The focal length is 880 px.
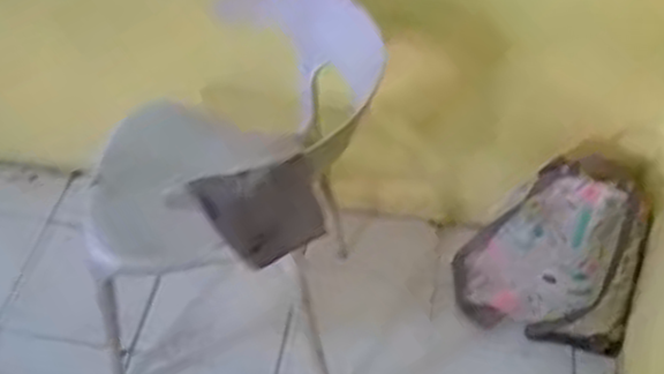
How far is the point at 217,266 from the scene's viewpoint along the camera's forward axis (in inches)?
57.93

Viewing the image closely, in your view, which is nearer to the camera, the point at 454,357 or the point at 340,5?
the point at 340,5

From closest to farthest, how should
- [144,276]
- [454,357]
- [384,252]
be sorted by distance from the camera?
[144,276]
[454,357]
[384,252]

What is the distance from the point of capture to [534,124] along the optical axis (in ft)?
6.435

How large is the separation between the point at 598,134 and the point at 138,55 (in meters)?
1.006

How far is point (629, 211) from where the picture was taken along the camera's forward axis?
165.8 cm

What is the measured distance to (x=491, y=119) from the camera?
197.2 centimetres

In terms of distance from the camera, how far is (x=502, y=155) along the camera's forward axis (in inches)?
79.33

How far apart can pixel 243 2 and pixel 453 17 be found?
0.481 m

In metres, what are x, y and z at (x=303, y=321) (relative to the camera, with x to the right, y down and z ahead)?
(-0.055, 0.259, 1.697)

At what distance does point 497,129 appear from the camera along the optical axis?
78.15 inches

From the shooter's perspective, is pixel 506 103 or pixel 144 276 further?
pixel 506 103

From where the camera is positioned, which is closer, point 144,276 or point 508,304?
point 144,276

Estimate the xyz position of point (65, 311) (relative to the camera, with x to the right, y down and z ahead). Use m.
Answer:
(-0.459, 0.213, 1.508)

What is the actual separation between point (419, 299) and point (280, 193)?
815 millimetres

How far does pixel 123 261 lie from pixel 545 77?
98.7 cm

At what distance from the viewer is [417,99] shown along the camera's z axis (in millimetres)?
1954

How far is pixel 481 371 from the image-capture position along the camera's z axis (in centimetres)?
179.0

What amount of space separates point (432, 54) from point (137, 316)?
2.713 ft

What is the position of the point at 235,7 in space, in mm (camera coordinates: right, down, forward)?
(-174, -324, 1576)

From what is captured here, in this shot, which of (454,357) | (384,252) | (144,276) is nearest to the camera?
(144,276)

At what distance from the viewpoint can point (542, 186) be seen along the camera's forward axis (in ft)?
5.472

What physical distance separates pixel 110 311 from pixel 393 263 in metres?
0.696
